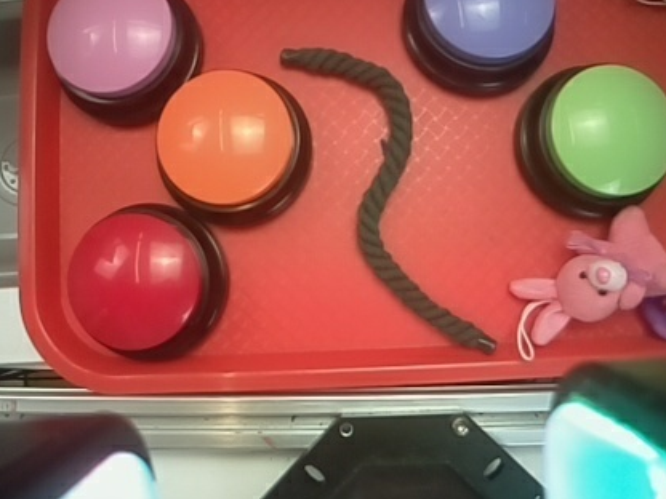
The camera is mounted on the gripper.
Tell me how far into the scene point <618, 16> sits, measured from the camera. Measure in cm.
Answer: 30.7 centimetres
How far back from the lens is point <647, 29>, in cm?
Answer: 30.6 centimetres
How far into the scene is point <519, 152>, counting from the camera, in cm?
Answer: 29.5 centimetres
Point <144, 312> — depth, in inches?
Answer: 10.7 inches
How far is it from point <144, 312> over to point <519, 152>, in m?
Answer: 0.221 metres
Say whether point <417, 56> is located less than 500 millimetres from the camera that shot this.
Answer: yes
